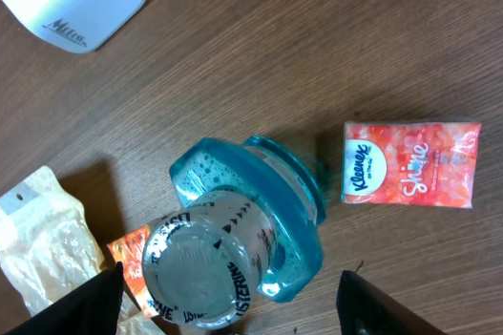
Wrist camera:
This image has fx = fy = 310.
**Question:** A gripper heading camera-right to come level with the white barcode scanner at (73, 24) halts here. Which error is this, stopped short or overshot?
**Answer:** Overshot.

**Question:** If an object at the centre and the white barcode scanner at (73, 24) were listed from right to left, would the white barcode scanner at (73, 24) be listed after or before the centre object?
**Answer:** After.

